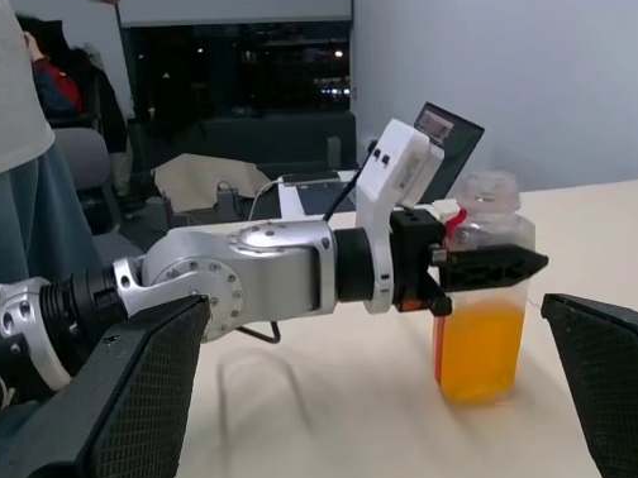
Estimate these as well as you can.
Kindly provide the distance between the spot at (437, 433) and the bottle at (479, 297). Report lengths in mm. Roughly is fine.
Approx. 95 mm.
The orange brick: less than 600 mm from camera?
Not found.
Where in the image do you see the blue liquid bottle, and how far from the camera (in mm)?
Not in the image.
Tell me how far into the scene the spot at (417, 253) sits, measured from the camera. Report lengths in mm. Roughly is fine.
Approx. 305 mm.
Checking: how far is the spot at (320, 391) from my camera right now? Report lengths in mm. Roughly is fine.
Approx. 360 mm.
